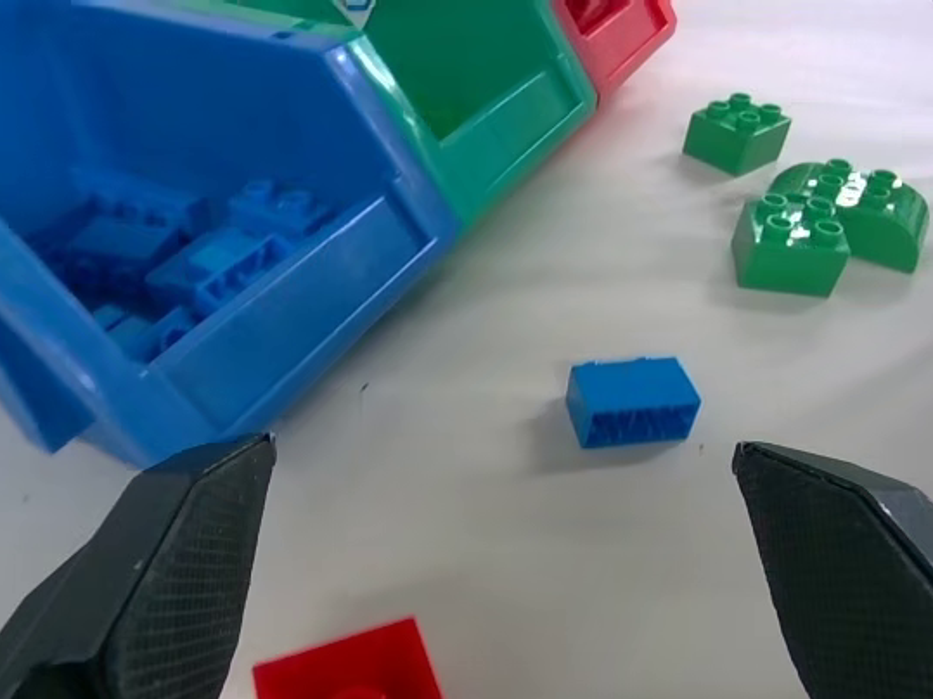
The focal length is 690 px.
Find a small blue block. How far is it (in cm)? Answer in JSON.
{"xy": [625, 402], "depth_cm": 18.9}
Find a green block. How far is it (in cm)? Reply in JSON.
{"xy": [788, 243], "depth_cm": 24.1}
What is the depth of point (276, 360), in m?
0.17
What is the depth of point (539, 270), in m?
0.26
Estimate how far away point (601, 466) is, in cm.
19.3
